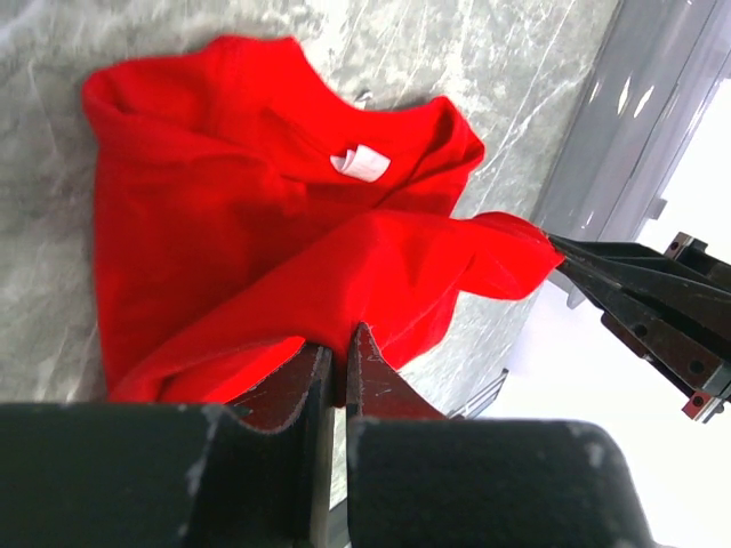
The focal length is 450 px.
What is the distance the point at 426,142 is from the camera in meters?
0.284

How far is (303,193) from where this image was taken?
228mm

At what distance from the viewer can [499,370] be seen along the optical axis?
832 mm

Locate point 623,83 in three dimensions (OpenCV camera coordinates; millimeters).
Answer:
(322, -240, 550)

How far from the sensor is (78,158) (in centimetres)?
15.0

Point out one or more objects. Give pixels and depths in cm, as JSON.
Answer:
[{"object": "label", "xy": [360, 163], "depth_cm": 23.7}]

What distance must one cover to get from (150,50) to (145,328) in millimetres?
108

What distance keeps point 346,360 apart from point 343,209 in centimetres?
15.1

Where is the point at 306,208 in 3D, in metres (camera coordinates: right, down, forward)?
(-0.029, -0.035, 0.230)

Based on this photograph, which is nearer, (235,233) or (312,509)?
(312,509)

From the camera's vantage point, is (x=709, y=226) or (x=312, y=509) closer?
(x=312, y=509)

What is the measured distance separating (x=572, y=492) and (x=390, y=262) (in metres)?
0.152

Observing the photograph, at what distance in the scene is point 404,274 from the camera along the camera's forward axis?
191 millimetres

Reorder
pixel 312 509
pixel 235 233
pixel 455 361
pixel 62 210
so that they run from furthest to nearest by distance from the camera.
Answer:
pixel 455 361, pixel 235 233, pixel 62 210, pixel 312 509

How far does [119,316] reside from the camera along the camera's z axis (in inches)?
7.14

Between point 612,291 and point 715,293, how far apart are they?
1.90 inches

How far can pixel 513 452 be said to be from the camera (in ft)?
0.104

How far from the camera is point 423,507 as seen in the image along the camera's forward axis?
30 millimetres
